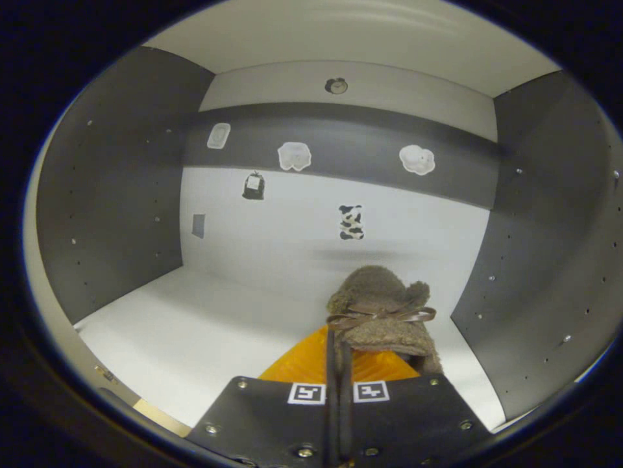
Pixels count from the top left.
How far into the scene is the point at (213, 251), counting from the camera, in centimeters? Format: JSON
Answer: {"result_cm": 32}
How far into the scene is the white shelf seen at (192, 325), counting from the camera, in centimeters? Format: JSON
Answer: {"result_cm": 21}
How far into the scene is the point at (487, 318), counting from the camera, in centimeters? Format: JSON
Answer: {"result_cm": 17}
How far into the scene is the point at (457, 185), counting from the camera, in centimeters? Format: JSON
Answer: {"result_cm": 22}
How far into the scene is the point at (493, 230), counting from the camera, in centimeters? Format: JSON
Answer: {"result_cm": 20}
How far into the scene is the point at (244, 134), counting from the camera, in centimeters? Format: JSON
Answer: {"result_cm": 26}
